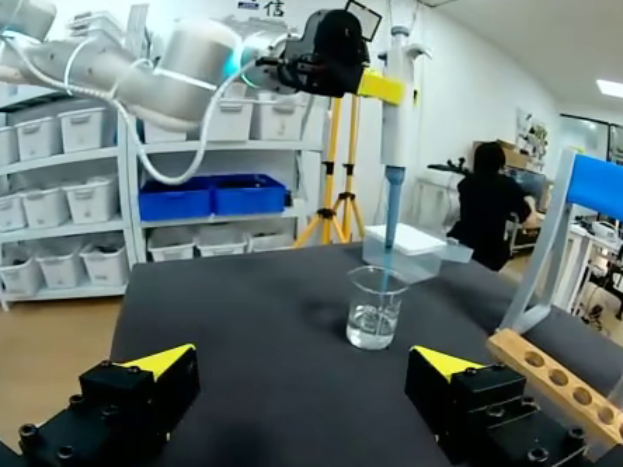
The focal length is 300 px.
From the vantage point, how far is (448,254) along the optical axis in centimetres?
54.0

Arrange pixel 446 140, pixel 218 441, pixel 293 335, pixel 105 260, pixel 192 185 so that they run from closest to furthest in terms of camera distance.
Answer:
pixel 218 441, pixel 293 335, pixel 105 260, pixel 192 185, pixel 446 140

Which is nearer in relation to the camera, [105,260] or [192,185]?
[105,260]

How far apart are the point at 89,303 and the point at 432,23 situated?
3.90 meters

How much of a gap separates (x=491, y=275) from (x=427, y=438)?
43.4 cm

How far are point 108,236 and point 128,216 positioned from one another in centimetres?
41.5

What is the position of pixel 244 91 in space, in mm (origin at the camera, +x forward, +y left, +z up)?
(1392, 341, 741)

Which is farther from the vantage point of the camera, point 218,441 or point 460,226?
point 460,226

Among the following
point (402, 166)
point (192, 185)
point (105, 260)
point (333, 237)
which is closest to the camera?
point (402, 166)

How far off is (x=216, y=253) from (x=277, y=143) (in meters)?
0.74

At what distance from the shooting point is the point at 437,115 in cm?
269.1

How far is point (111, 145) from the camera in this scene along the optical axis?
4.556 ft

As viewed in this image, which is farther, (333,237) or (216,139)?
(333,237)

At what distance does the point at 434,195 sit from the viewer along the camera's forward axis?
2668mm

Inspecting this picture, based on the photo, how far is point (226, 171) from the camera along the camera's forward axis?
6.949 feet

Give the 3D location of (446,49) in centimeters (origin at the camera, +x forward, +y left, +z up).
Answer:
(249.1, -145.6, 198.4)

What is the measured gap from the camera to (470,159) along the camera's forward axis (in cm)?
303.2

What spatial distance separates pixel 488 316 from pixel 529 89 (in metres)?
4.77

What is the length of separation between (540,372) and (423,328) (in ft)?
0.68

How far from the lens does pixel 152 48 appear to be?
61.83 inches

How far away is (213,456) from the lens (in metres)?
0.17

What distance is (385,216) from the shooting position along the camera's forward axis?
9.057 ft

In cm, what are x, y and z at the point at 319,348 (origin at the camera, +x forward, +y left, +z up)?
(32.3, -0.9, -13.2)
